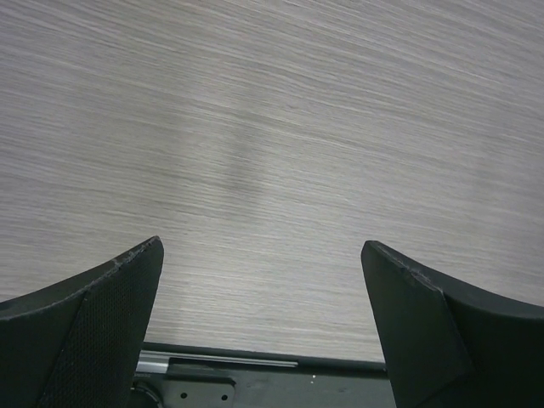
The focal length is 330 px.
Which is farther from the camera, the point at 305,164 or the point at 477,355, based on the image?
the point at 305,164

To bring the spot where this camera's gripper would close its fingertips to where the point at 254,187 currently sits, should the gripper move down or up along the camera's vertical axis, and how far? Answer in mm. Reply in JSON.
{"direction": "up", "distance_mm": 36}

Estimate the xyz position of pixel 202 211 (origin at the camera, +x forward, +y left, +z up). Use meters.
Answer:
(0.309, 0.065, -0.005)

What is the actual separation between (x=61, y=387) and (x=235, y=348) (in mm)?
279

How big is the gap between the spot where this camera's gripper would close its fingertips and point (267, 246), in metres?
0.18

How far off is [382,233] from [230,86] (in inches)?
8.39

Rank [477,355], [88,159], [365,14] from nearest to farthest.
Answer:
[477,355] < [88,159] < [365,14]

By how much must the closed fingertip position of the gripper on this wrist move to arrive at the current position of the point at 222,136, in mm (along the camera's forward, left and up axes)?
(155, 43, 81)

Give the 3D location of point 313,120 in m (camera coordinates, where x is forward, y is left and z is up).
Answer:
(0.321, -0.039, 0.082)

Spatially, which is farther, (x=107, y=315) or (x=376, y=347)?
(x=376, y=347)

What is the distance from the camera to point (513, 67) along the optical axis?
1.183 ft

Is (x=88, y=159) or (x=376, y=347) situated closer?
(x=88, y=159)

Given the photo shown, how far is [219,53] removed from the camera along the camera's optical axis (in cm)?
29.4

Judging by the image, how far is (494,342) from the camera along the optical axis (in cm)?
6.6

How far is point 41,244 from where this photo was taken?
0.928 ft

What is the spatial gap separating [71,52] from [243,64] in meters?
0.14

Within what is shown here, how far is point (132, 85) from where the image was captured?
0.28 meters

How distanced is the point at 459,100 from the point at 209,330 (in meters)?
0.35

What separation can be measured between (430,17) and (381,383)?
39.7 centimetres

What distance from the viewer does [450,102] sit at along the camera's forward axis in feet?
1.15

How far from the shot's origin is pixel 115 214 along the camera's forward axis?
0.29 metres

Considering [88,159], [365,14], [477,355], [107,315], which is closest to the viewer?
[477,355]

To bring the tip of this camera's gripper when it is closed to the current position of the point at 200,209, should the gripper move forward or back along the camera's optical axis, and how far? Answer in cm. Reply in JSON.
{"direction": "forward", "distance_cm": 15.9}

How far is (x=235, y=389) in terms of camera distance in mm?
339

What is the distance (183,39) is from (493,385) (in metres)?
0.31

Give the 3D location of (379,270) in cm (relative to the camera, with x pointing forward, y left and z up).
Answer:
(13.0, -4.2, -2.5)

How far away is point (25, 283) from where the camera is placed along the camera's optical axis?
0.932ft
